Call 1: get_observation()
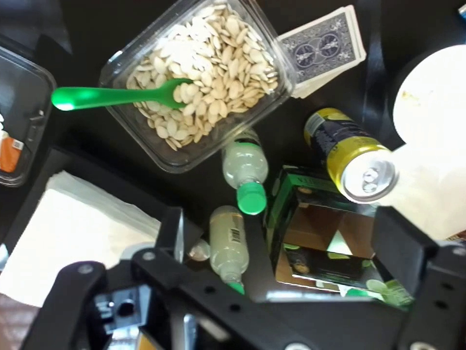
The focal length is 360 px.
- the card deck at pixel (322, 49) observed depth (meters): 0.415
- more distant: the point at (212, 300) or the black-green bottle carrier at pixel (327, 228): black-green bottle carrier at pixel (327, 228)
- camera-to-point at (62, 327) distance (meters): 0.082
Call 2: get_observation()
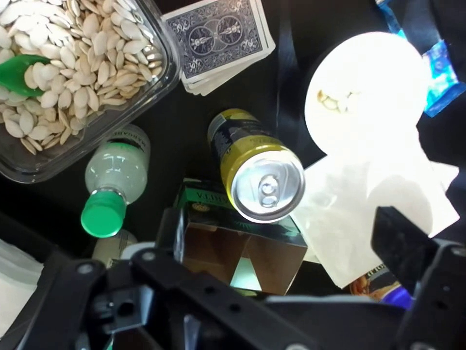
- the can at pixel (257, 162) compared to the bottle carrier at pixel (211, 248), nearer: can
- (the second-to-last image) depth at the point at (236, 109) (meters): 0.398
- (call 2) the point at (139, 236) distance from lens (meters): 0.410
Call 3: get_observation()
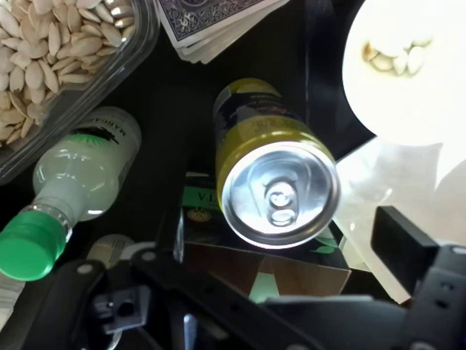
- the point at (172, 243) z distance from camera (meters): 0.125
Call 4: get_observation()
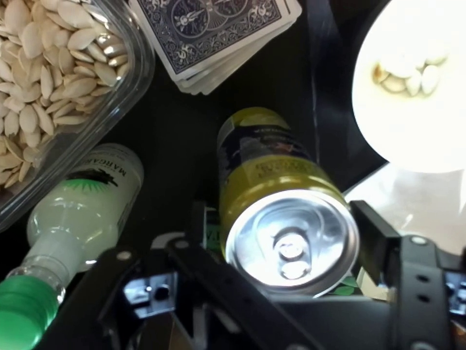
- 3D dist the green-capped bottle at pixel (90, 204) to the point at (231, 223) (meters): 0.090
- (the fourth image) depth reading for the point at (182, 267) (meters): 0.107
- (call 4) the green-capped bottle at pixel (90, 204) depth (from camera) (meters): 0.189
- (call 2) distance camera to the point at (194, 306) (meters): 0.086
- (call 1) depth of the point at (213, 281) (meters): 0.095
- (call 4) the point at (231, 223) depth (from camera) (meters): 0.142
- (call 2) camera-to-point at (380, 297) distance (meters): 0.440
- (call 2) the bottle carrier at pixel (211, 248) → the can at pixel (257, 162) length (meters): 0.108
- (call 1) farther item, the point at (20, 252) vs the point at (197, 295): point at (20, 252)
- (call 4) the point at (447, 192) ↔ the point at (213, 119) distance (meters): 0.199
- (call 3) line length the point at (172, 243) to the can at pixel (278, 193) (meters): 0.058
